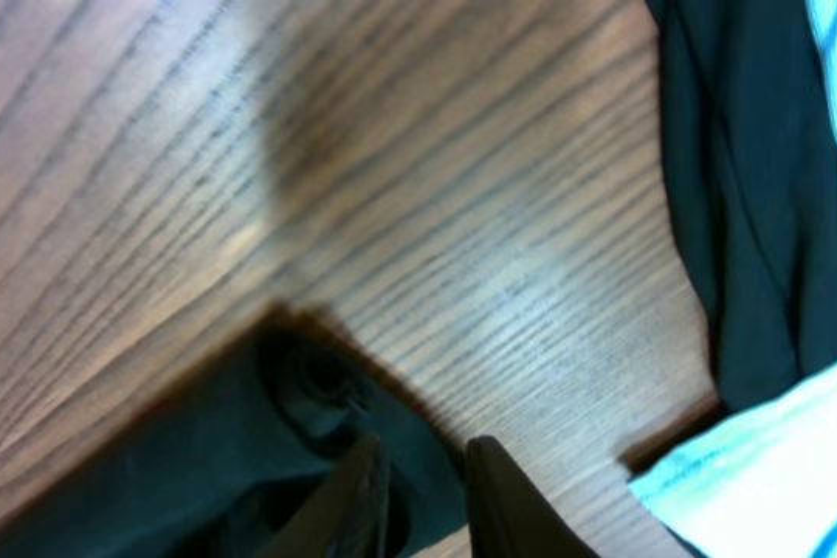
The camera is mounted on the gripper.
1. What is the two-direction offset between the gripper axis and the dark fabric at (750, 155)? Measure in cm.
The alignment correction needed for the dark fabric at (750, 155) in gripper coordinates is 8.7 cm to the right and 4.5 cm up.
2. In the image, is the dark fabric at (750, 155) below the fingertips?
No.
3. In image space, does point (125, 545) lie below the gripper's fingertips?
Yes.
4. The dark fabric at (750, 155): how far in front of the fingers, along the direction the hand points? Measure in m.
In the pointing direction, the distance still to close between the jaws and the dark fabric at (750, 155) is 0.065 m.
